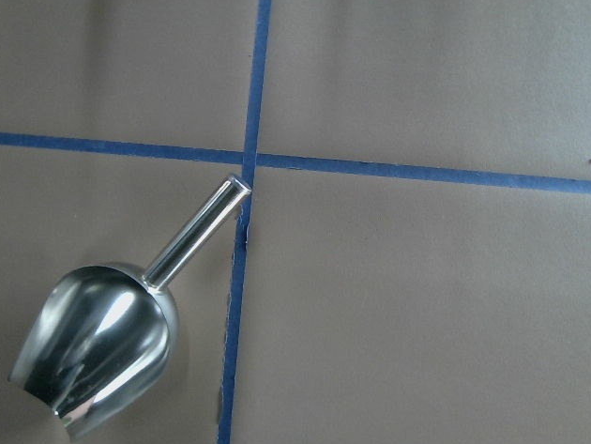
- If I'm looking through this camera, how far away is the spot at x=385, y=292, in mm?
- 334 mm
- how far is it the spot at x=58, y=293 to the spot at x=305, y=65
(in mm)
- 246 mm
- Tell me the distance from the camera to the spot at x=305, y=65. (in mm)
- 336 mm
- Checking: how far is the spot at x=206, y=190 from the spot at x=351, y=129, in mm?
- 122 mm
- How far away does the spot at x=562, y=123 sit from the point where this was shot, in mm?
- 327 mm
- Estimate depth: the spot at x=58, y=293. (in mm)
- 304 mm
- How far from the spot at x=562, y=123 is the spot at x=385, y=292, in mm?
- 185 mm
